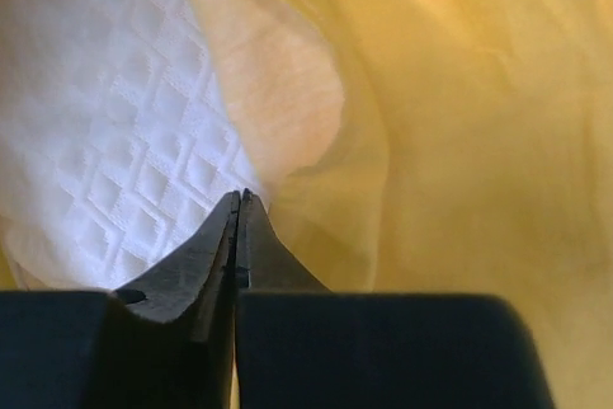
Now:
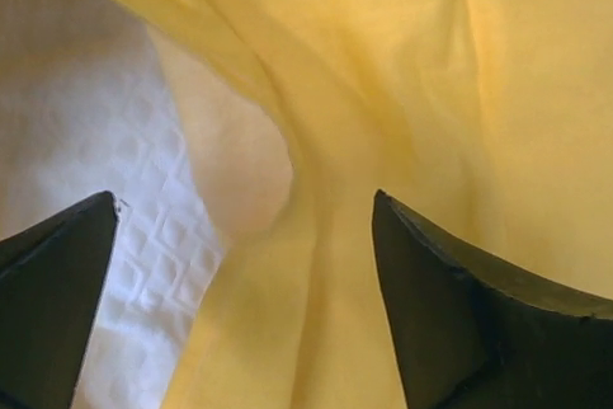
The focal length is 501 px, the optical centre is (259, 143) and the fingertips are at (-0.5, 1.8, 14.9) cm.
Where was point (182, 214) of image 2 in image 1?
[210, 148]
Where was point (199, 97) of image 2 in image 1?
out of view
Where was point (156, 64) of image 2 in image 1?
out of view
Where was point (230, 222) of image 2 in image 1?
[272, 154]
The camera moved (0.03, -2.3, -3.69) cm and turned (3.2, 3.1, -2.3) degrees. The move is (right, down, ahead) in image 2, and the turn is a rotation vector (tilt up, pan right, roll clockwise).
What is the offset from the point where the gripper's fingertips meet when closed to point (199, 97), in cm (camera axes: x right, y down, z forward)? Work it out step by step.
In image 1: out of view, so can't triangulate
Estimated depth ≈ 18.7 cm
Right of the camera = (x − centre x) × depth / focal length = (199 − 259) × 18.7 / 501 = -2.2 cm
Down from the camera = (y − centre y) × depth / focal length = (97 − 143) × 18.7 / 501 = -1.7 cm
From the fingertips = (right, down, depth) − fingertips = (-2.2, -1.7, 18.7) − (-0.5, 1.8, 14.9) = (-1.7, -3.5, 3.8) cm
If I closed now, would that point be between the fingertips? no
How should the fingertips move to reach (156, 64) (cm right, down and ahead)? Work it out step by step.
In image 1: out of view, so can't triangulate
Estimated depth ≈ 19.0 cm
Right of the camera = (x − centre x) × depth / focal length = (156 − 259) × 19.0 / 501 = -3.9 cm
Down from the camera = (y − centre y) × depth / focal length = (64 − 143) × 19.0 / 501 = -3.0 cm
From the fingertips = (right, down, depth) − fingertips = (-3.9, -3.0, 19.0) − (-0.5, 1.8, 14.9) = (-3.4, -4.8, 4.1) cm
If I closed now, would that point be between the fingertips? no
